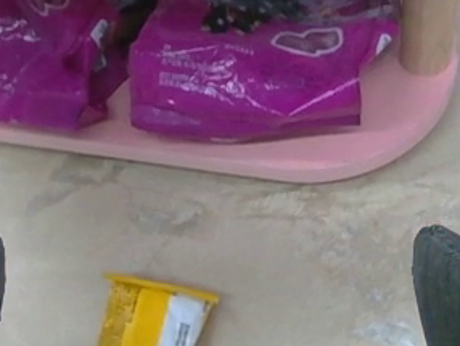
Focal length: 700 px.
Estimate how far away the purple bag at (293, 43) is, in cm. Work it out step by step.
Real size ≈ 14.3 cm
Endpoints: (130, 67), (398, 28)
Size in the image = √((398 − 130)² + (67 − 28)²) = 271 px
Depth = focal length × real size / size in the image = 700 × 14.3 / 271 = 36.9 cm
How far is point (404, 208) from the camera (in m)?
0.404
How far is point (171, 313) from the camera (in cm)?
37.5
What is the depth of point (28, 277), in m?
0.428
